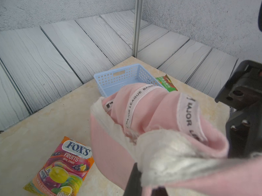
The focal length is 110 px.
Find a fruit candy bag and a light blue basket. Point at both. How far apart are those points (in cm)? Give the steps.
Fruit candy bag: at (62, 166), depth ≈ 30.3 cm
Light blue basket: at (116, 79), depth ≈ 56.6 cm
Gap in the image plane ≈ 29.4 cm
Depth gap = 56.6 − 30.3 = 26.3 cm
Distance = √(gap in the image plane² + depth gap²) = √(29.4² + 26.3²) = 39.4 cm
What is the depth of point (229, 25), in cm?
48.2
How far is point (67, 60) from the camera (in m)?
0.450
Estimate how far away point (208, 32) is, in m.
0.535
